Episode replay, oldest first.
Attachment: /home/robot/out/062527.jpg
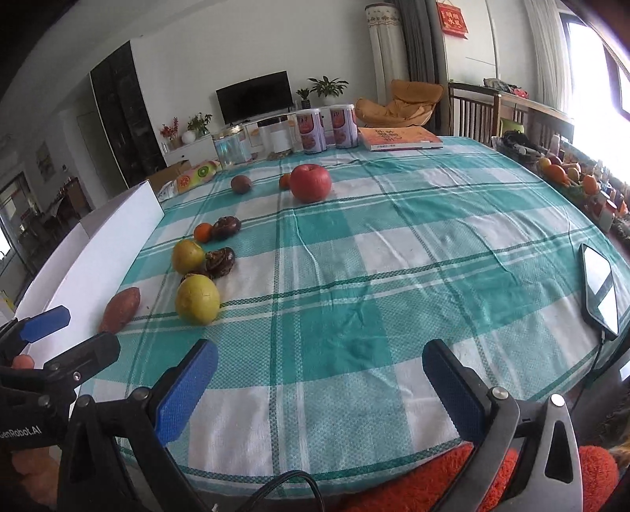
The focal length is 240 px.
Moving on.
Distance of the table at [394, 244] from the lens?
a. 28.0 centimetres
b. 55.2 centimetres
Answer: a. 28.0 centimetres
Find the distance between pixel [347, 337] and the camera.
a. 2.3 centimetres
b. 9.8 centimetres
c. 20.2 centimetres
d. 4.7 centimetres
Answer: c. 20.2 centimetres
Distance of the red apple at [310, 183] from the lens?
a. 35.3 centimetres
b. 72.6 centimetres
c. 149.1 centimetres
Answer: a. 35.3 centimetres
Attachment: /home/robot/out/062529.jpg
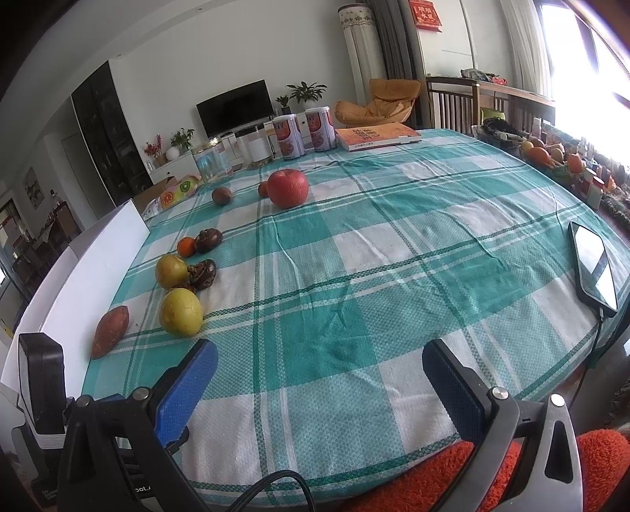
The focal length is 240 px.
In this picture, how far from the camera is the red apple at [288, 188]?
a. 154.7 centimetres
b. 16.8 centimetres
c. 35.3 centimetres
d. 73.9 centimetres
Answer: c. 35.3 centimetres
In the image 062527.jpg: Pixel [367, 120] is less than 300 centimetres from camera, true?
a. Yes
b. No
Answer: a. Yes
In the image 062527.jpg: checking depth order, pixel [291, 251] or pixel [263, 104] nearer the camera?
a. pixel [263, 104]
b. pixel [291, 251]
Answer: b. pixel [291, 251]
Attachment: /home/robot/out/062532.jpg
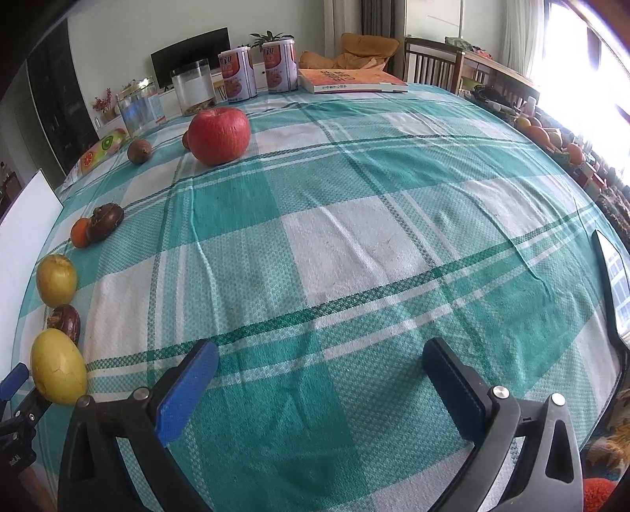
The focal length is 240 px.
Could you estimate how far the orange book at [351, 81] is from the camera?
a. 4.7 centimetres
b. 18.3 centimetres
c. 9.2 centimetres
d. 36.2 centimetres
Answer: d. 36.2 centimetres
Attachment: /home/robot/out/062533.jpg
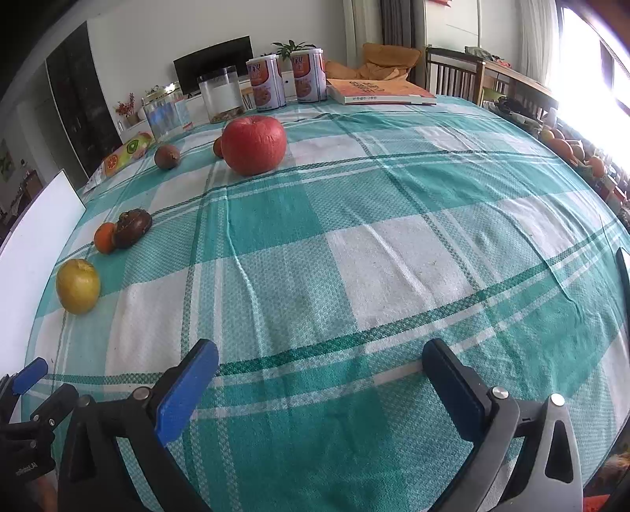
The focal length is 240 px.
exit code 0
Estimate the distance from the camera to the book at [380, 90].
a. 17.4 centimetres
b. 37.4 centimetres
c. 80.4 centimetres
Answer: b. 37.4 centimetres
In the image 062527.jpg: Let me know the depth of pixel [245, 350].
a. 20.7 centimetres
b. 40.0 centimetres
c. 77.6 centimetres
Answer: a. 20.7 centimetres
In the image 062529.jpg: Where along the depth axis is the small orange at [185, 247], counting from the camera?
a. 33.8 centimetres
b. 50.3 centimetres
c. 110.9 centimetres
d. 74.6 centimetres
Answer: a. 33.8 centimetres
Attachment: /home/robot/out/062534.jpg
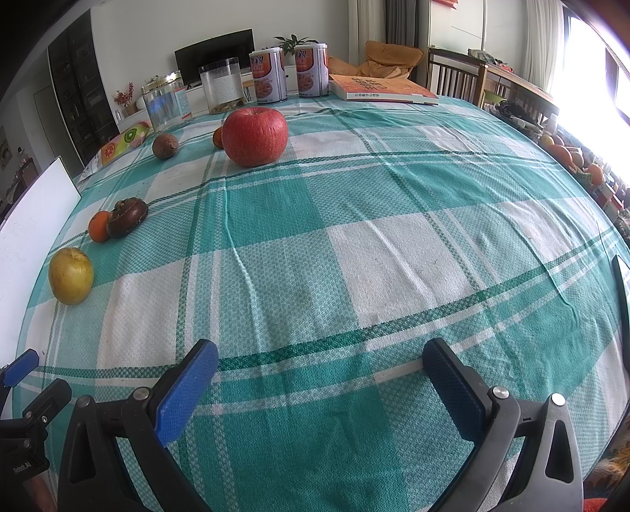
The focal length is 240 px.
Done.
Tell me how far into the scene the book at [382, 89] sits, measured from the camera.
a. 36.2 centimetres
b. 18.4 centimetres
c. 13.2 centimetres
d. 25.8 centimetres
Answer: a. 36.2 centimetres
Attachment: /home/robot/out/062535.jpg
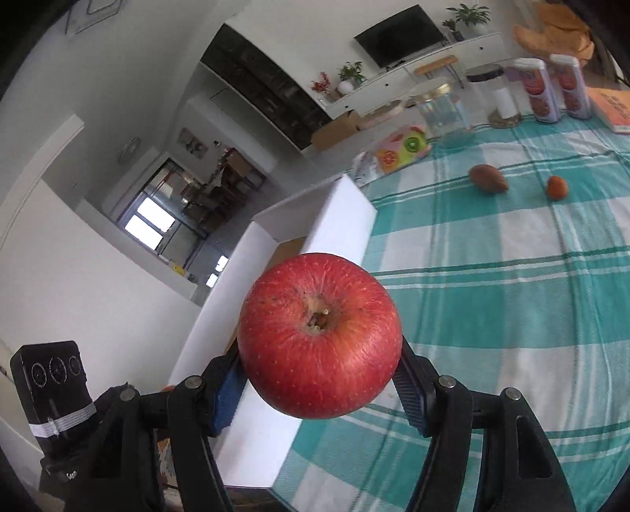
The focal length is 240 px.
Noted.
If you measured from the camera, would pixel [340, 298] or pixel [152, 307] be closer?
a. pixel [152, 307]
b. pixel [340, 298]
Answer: b. pixel [340, 298]
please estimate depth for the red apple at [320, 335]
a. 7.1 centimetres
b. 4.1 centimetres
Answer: a. 7.1 centimetres
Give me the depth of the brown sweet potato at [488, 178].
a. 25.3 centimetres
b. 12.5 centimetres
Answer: a. 25.3 centimetres
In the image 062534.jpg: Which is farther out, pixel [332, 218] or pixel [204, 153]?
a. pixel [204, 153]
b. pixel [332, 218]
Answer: a. pixel [204, 153]
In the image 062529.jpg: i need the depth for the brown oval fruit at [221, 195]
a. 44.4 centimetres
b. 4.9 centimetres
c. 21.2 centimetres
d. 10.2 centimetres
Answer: a. 44.4 centimetres
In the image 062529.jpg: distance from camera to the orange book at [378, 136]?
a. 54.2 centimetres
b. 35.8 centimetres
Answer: a. 54.2 centimetres
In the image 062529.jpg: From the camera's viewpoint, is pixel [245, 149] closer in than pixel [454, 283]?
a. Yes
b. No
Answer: b. No
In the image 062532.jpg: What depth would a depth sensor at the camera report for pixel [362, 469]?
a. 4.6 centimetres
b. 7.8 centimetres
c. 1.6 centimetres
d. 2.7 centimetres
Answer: b. 7.8 centimetres
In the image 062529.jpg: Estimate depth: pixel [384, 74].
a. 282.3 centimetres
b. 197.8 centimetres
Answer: b. 197.8 centimetres
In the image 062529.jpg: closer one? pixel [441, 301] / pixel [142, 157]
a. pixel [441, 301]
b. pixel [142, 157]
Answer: a. pixel [441, 301]
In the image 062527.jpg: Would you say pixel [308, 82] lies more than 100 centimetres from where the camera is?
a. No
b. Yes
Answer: b. Yes
